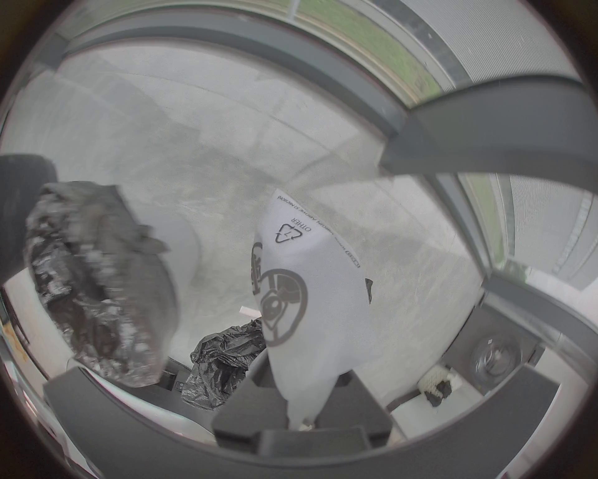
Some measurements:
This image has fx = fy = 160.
deeper of pixel (325,186) and pixel (426,195)	Pixel (426,195)
spatial distance pixel (426,195) to pixel (310,133)	40 cm
depth of pixel (288,101)	26 cm
line length pixel (325,186) to pixel (288,101)	19 cm
pixel (211,107) distance from lens	23 cm
camera-to-pixel (310,133) distance	29 cm
measured depth of pixel (326,136)	30 cm
